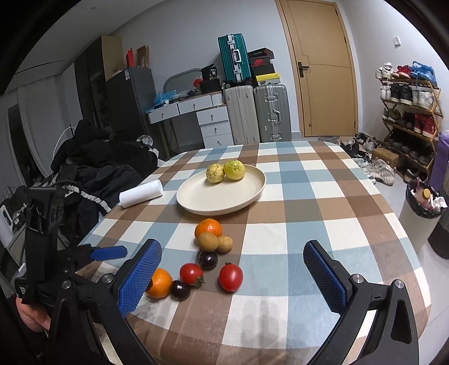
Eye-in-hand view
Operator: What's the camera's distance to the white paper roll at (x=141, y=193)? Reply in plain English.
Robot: That's 15.6 inches.
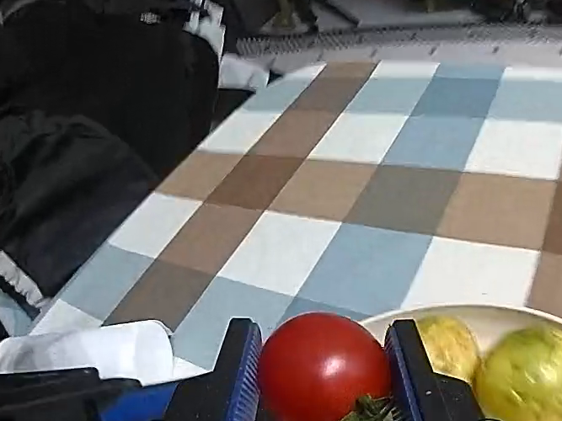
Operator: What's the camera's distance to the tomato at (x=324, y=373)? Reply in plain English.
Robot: That's 4.0 inches.
